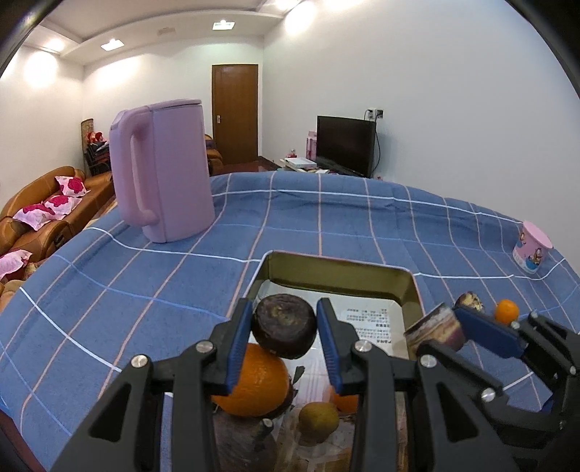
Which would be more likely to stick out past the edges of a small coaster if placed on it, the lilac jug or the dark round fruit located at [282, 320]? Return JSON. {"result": "the lilac jug"}
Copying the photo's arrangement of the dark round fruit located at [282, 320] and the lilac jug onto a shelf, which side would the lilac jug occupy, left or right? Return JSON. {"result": "left"}
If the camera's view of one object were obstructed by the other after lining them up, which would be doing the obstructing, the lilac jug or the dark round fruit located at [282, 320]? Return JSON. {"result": "the dark round fruit"}
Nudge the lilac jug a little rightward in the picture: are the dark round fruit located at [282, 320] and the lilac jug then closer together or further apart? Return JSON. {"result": "closer together"}
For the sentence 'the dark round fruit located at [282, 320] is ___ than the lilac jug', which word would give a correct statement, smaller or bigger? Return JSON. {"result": "smaller"}
